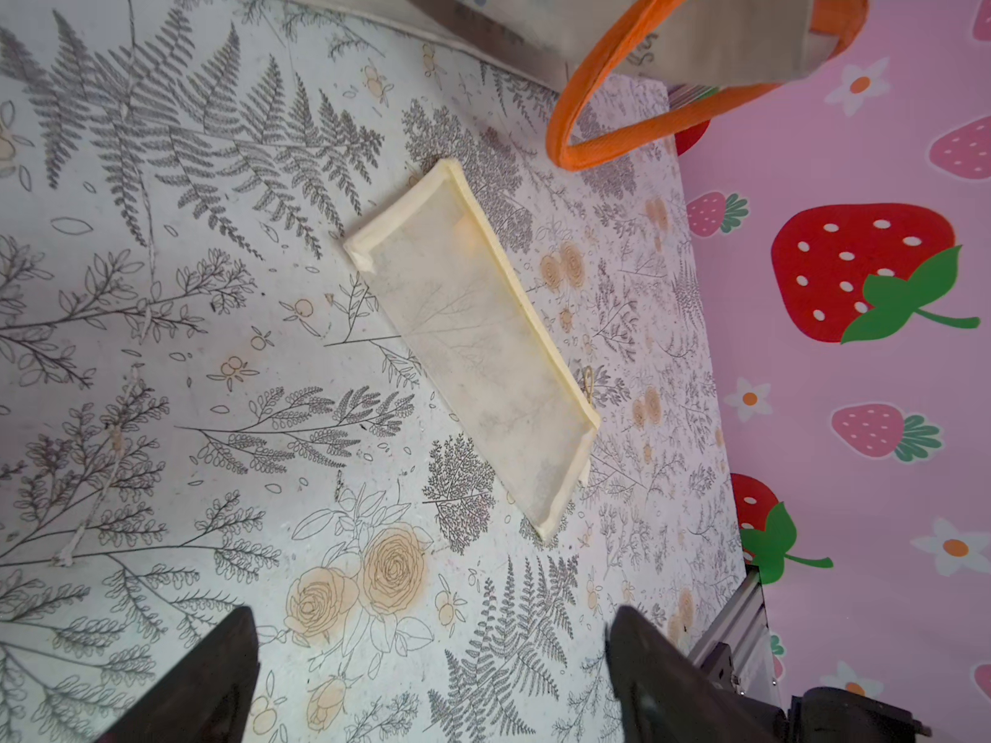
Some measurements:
**Question:** The gripper needs to line up with the floral-printed table cover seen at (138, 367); what side-to-side move does that take? Roughly is fine. Use a full sentence.
**Answer:** To be in line with the floral-printed table cover, the fingertips should slide 4 inches to the left.

**Question:** How far from the camera would you say the floral-printed table cover is? Roughly is fine. Use a full sentence.
**Answer:** The depth of the floral-printed table cover is 6 inches.

